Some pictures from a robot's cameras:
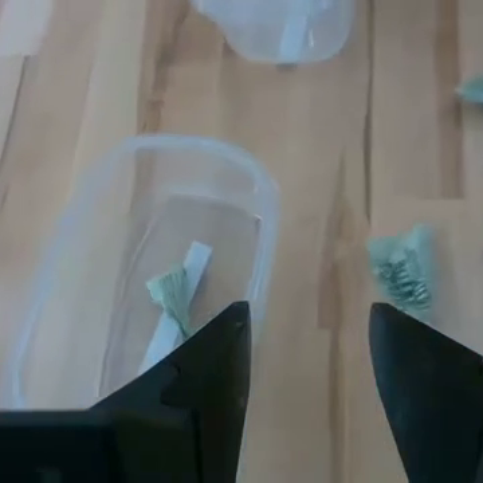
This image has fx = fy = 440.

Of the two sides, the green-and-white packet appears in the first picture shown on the right.
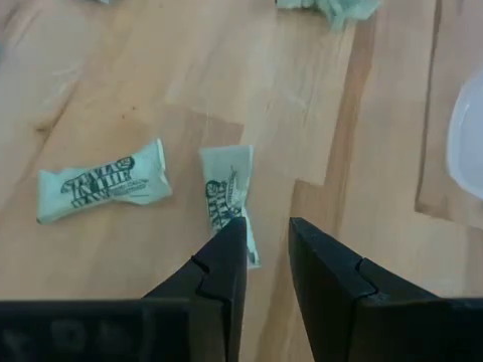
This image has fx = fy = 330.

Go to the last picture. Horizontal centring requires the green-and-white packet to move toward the right.
